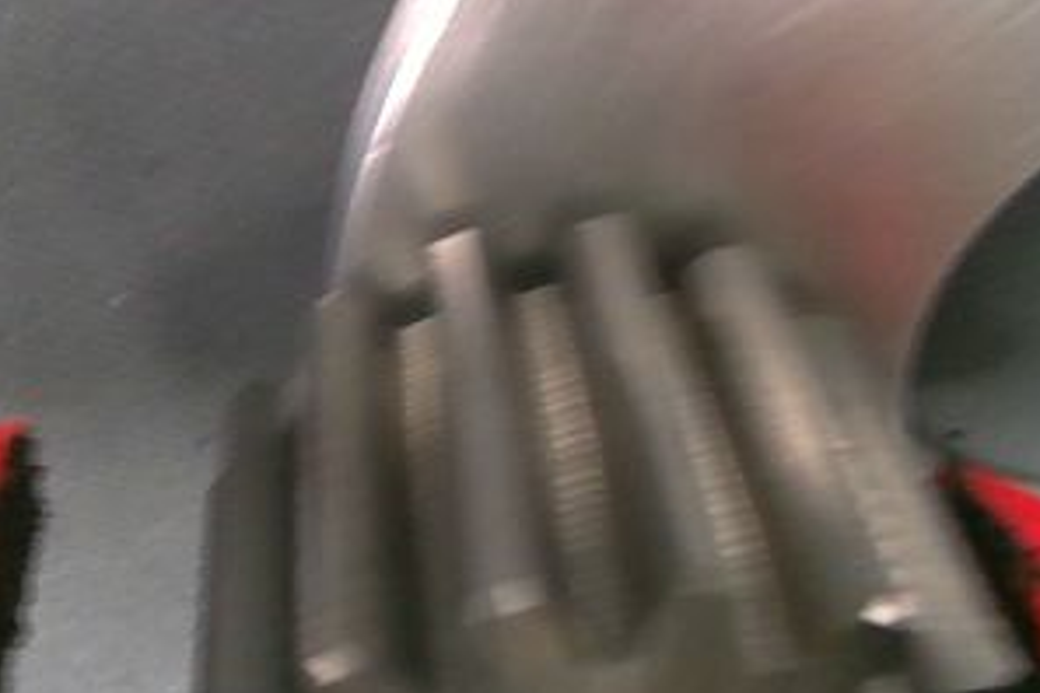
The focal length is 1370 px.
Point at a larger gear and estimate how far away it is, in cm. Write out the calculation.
Position in the image: (607, 680)
Endpoints: (208, 605), (989, 605)
Span in the image = 989 - 208 = 781 px
Real span ≈ 4.3 cm
Depth = focal length * real span / span in the image = 1370 * 4.3 / 781 = 7.5 cm
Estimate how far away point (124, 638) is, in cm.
13.2
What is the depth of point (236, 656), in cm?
7.6
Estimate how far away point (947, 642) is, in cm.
7.0
